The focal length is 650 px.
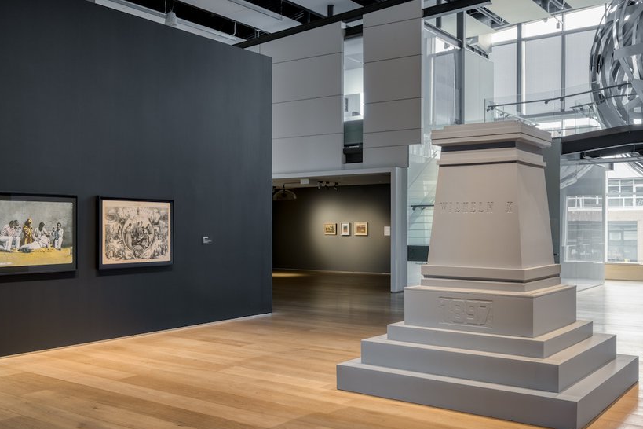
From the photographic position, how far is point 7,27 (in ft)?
24.8

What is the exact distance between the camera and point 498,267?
5710 millimetres

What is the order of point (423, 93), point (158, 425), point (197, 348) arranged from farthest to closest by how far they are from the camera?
point (423, 93) → point (197, 348) → point (158, 425)

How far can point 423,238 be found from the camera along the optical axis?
1488 centimetres

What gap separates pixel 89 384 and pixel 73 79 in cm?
403

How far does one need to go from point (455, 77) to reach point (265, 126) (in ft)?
23.2

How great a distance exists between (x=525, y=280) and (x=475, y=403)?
1.13m

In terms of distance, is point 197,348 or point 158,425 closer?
point 158,425

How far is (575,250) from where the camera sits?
1573 cm

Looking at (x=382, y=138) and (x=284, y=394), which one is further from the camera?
(x=382, y=138)

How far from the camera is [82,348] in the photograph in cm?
806

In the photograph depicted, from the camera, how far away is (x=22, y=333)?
7.61 metres

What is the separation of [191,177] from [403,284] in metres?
6.79

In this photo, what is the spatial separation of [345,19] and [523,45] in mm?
7895

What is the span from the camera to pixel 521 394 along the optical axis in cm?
508

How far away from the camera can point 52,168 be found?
7.94 m

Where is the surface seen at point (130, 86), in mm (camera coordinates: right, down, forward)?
(-2644, -1777, 8947)

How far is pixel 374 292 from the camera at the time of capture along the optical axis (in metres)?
14.6

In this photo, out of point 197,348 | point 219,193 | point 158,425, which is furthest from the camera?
point 219,193

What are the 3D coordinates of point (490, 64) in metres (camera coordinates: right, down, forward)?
(4.75, -4.21, 18.48)

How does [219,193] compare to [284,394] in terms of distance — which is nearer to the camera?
[284,394]

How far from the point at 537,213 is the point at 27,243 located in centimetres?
572

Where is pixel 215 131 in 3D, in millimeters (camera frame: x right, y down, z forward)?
(-1667, -1300, 10163)
